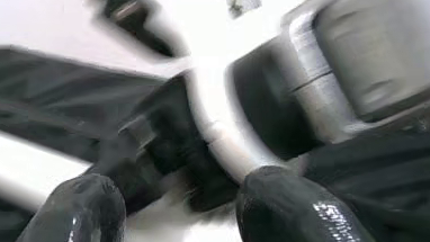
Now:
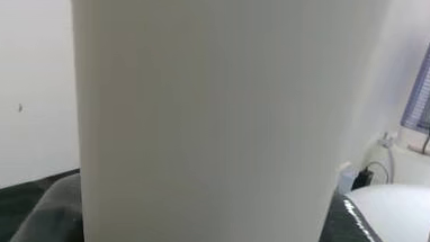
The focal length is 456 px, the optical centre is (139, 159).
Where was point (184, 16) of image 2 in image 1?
out of view
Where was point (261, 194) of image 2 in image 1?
out of view
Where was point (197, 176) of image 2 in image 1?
out of view
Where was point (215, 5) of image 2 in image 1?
out of view
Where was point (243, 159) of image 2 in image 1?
out of view
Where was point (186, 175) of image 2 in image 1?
out of view
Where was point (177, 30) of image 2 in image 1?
out of view
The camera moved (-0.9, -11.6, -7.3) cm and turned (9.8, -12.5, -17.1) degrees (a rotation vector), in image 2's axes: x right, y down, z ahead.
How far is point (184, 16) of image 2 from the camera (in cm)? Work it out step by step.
Match in image 1: out of view, so can't triangulate
Depth by eye ~ 5.5 cm
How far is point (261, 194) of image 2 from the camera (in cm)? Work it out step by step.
Match in image 1: out of view, so can't triangulate
Depth by eye ~ 5.3 cm
